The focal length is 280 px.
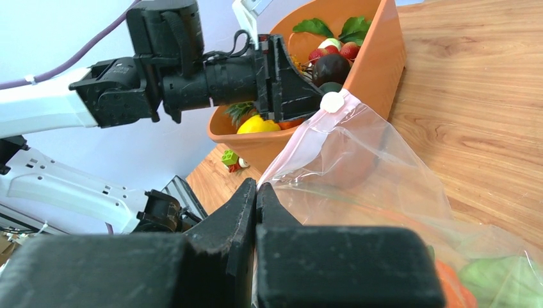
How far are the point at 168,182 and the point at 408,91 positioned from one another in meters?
0.670

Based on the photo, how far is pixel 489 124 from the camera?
1.223ft

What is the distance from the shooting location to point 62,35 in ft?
1.942

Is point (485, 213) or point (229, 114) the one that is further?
point (229, 114)

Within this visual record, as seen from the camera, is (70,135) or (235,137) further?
(70,135)

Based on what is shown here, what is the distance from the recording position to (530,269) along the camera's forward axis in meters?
0.261

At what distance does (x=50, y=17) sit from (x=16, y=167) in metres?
0.378

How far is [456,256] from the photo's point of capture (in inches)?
11.12

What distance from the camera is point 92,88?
0.292m

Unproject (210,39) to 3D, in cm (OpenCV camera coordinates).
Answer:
(-16.0, -30.9, 75.1)

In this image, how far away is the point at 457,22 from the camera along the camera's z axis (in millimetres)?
535

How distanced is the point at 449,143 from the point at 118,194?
1.695 ft

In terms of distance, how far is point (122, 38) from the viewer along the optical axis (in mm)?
648

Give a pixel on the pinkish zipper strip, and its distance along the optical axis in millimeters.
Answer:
(296, 148), 182 millimeters

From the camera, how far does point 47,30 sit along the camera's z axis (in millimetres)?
577

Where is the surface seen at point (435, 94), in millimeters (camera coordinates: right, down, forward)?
(280, -97, 457)

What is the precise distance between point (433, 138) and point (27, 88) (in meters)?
0.536

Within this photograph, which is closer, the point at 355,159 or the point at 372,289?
the point at 372,289
